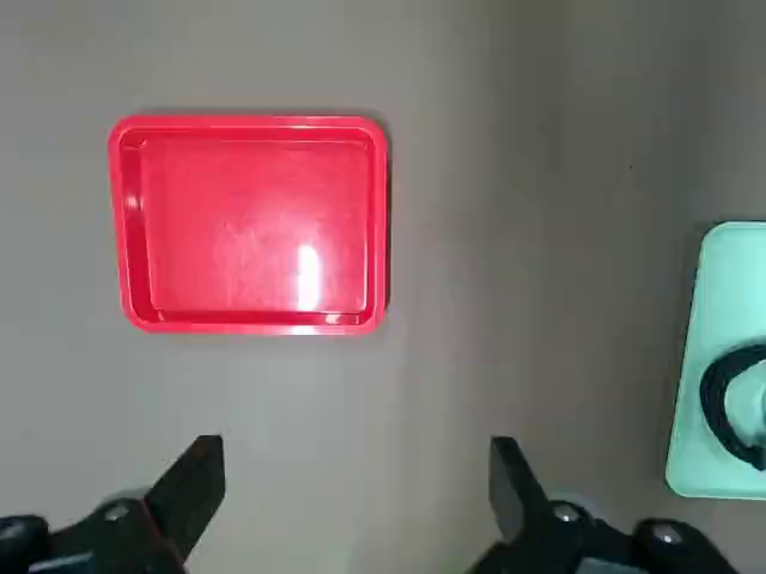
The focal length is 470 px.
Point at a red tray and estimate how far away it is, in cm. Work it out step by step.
Pixel: (251, 230)
Opposite edges: (115, 225), (385, 225)
Apparent size = 385 - 115 = 270 px
True size ~ 33.3 cm
Distance = focal length * true size / apparent size = 470 * 33.3 / 270 = 58.0 cm
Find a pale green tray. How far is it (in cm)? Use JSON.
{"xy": [727, 319], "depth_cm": 60.5}
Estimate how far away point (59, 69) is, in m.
0.562
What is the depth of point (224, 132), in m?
0.553
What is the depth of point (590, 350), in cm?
61.5
